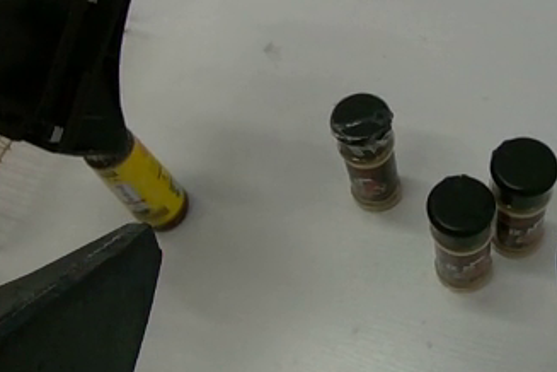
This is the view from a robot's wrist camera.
Operator: I'm wondering whether the jar at pixel (368, 152) is less wide than 7 centimetres. True or false?
Robot: true
Operator: Between the jar at pixel (368, 152) and the yellow bottle at pixel (142, 185), what's the distance? (Unit: cm) A rough figure will do. Say it as you would aloud.
Robot: seventeen centimetres
Operator: Depth of the jar at pixel (368, 152) from the viewer? (Unit: cm) A rough figure will do. Say it as you would aloud.
Robot: forty-five centimetres
